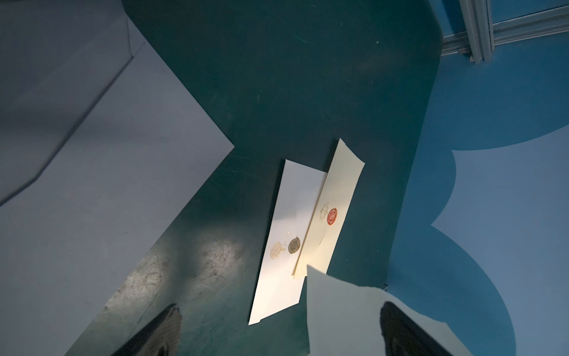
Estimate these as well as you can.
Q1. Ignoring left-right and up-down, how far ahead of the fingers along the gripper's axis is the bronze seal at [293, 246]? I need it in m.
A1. The bronze seal at [293, 246]: 0.175 metres.

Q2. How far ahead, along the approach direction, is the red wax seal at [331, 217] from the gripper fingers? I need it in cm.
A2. Roughly 23.9 centimetres.

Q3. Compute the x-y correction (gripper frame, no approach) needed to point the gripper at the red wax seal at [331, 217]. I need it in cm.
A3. The alignment correction needed for the red wax seal at [331, 217] in the end effector's frame is 9.1 centimetres right and 11.3 centimetres down.

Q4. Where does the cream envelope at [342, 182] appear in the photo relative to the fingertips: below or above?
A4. In the photo, the cream envelope at [342, 182] is above the fingertips.

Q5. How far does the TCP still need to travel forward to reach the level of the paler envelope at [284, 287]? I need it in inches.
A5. I'd say 6.1 inches.

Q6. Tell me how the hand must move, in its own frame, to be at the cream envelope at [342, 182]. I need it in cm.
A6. The gripper should go 11.0 centimetres right, 6.0 centimetres down and 26.2 centimetres forward.

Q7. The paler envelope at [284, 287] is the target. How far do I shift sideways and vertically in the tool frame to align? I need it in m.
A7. Move 0.005 metres right and 0.181 metres down.

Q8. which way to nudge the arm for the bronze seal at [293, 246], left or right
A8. Looks like right.

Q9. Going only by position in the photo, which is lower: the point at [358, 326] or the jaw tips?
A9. In the photo, the point at [358, 326] appears lower than the jaw tips.

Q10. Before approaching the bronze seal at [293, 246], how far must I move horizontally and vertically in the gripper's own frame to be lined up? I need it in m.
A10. Aligning the claw with the bronze seal at [293, 246] in the gripper's own frame takes 0.020 metres right and 0.120 metres down.

